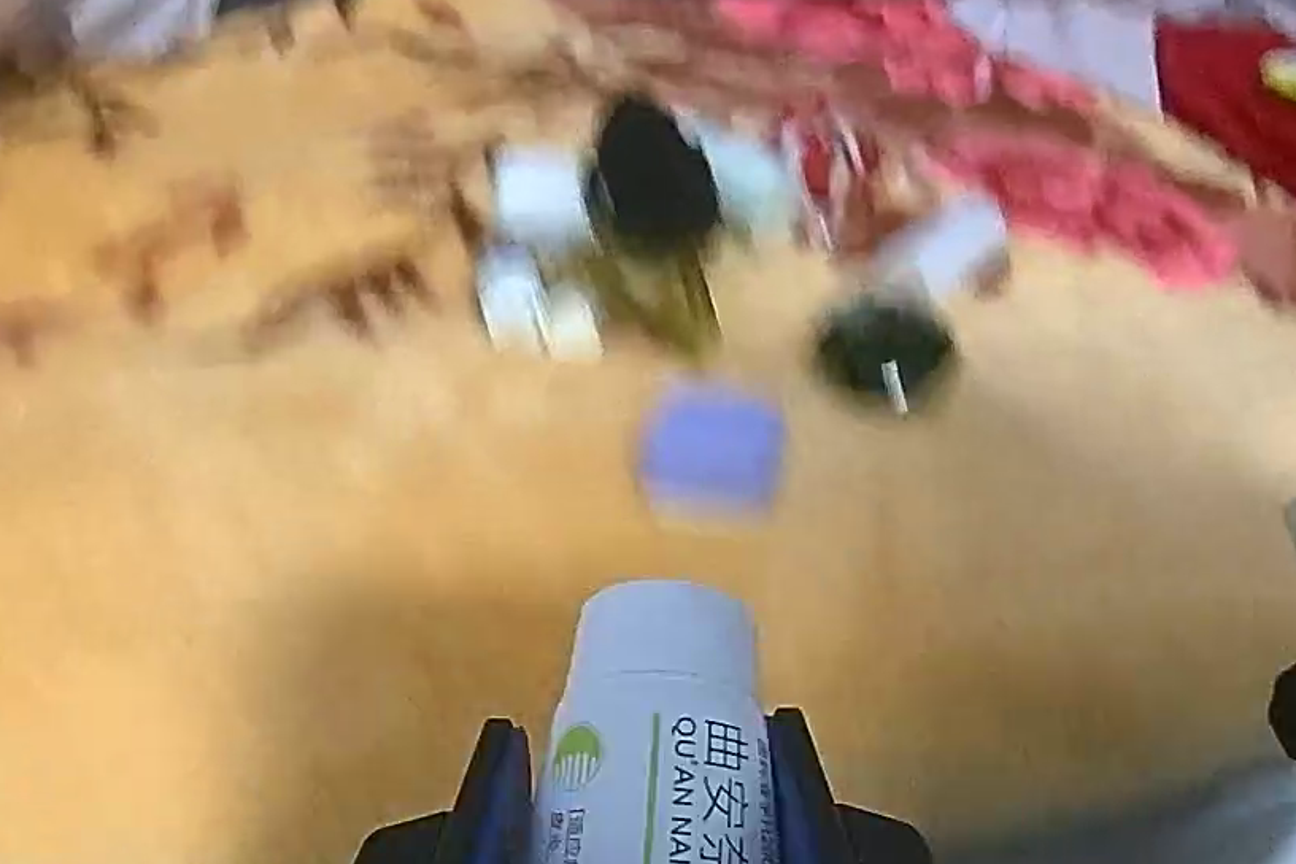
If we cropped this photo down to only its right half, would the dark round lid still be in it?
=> yes
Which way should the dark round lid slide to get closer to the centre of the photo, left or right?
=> left
